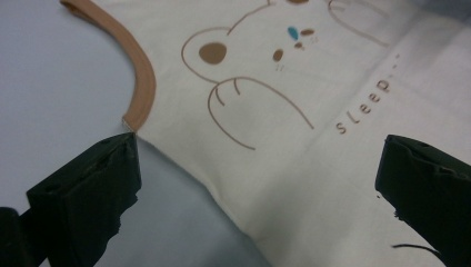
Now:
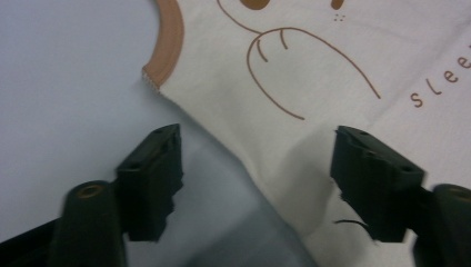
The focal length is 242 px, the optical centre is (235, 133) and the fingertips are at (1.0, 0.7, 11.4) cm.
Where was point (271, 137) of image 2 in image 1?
[229, 165]
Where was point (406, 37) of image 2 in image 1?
[330, 80]
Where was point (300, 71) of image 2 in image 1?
[250, 111]
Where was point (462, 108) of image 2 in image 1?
[374, 132]
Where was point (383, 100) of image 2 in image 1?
[316, 130]
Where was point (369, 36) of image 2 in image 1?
[303, 81]
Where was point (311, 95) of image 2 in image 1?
[260, 129]
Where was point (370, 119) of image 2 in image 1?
[306, 146]
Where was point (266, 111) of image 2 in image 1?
[224, 145]
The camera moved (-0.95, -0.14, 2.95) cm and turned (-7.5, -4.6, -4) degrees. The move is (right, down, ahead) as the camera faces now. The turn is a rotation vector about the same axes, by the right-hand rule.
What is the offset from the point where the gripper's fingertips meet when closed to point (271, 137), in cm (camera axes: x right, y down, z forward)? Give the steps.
Same point in image 1: (229, 165)
Lens distortion: small
Without the rotation = (229, 165) rotated by (7.5, 4.6, 4) degrees = (247, 133)
Parallax in x = 247 - 271 = -24 px
Pixels from centre = 247 - 235 = 12 px
Depth = (focal length * move right - pixels from centre * move ahead) / parallax = (242 * (-0.95) - 12 * 2.95) / (-24) = (-229.9 - 35.4) / (-24) = -265.3 / (-24) = 11.1 cm
Right of the camera = (x - centre x) * depth / focal length = (271 - 235) * 11.1 / 242 = 1.7 cm
Down from the camera = (y - centre y) * depth / focal length = (137 - 133) * 11.1 / 242 = 0.2 cm
Offset = (right, down, depth) - fingertips = (1.7, 0.2, 11.1) - (1.0, 0.7, 11.4) = (0.7, -0.5, -0.3) cm
Would closing now pinch that exact spot? yes
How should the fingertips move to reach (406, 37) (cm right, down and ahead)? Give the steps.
Same point in image 1: (330, 80)
Lens distortion: small
Without the rotation = (330, 80) rotated by (7.5, 4.6, 4) degrees = (362, 51)
Parallax in x = 362 - 406 = -44 px
Pixels from centre = 362 - 235 = 127 px
Depth = (focal length * move right - pixels from centre * move ahead) / parallax = (242 * (-0.95) - 127 * 2.95) / (-44) = (-229.9 - 374.65) / (-44) = -604.55 / (-44) = 13.7 cm
Right of the camera = (x - centre x) * depth / focal length = (406 - 235) * 13.7 / 242 = 9.7 cm
Down from the camera = (y - centre y) * depth / focal length = (37 - 133) * 13.7 / 242 = -5.4 cm
Offset = (right, down, depth) - fingertips = (9.7, -5.4, 13.7) - (1.0, 0.7, 11.4) = (8.7, -6.1, 2.3) cm
Would closing now pinch that exact spot? no
